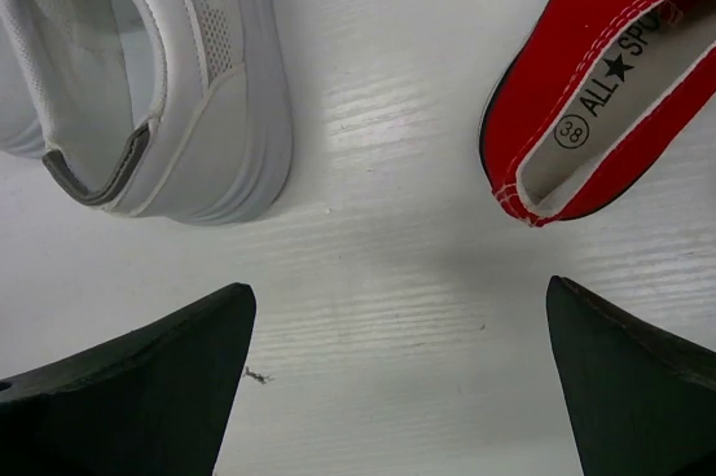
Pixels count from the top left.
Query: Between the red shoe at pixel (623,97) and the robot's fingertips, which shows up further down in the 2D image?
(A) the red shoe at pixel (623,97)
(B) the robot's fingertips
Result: B
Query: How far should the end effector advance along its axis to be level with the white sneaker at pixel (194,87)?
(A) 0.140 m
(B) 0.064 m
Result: B
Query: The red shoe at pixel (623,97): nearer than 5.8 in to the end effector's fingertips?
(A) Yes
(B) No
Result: A
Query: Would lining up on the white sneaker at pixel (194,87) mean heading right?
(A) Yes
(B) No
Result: B
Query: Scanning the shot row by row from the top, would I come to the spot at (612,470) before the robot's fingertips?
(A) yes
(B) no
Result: B
